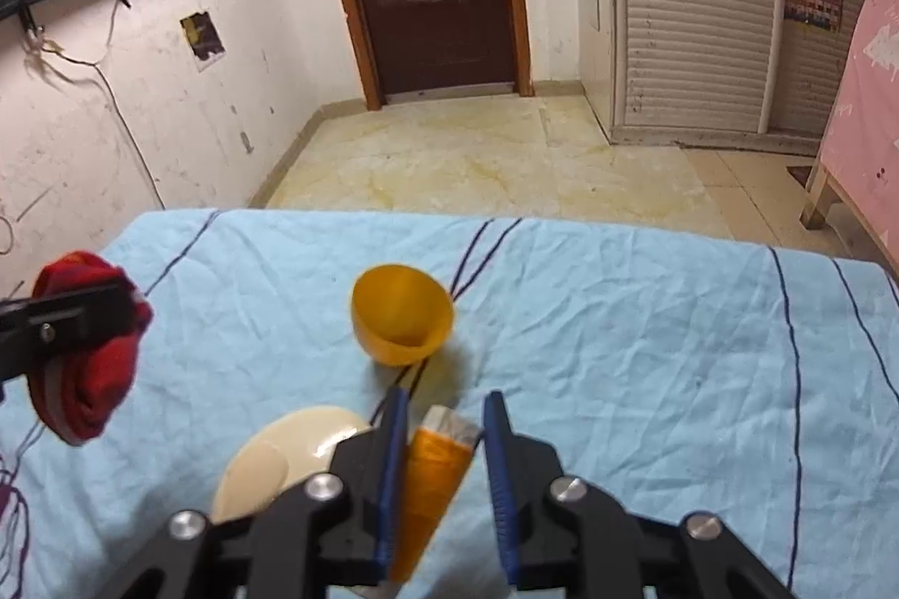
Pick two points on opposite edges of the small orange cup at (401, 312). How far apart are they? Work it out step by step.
True size: about 4.3 cm
Edge pixels: (392, 264), (412, 363)
Apparent size = sqrt((412 - 392)^2 + (363 - 264)^2) = 101 px
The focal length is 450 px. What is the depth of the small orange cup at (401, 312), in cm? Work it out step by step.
Depth = focal length * true size / apparent size = 450 * 4.3 / 101 = 19.2 cm
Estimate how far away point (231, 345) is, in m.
0.212
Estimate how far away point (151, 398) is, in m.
0.195
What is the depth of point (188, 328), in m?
0.226
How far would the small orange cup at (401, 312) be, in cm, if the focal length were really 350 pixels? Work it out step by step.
Depth = focal length * true size / apparent size = 350 * 4.3 / 101 = 14.9 cm
